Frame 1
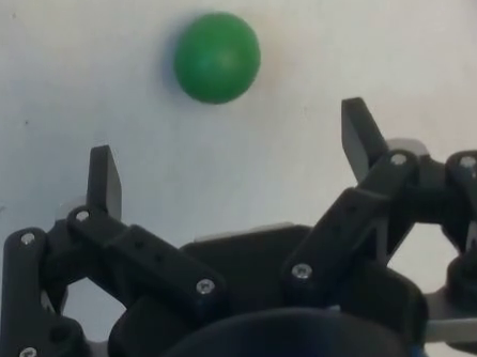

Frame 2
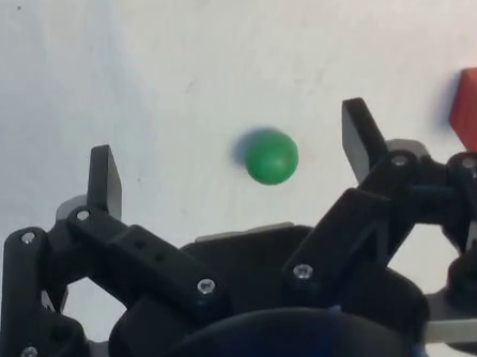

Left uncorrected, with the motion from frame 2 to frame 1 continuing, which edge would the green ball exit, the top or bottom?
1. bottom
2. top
2
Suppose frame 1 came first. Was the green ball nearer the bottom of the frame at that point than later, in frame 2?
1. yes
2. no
2
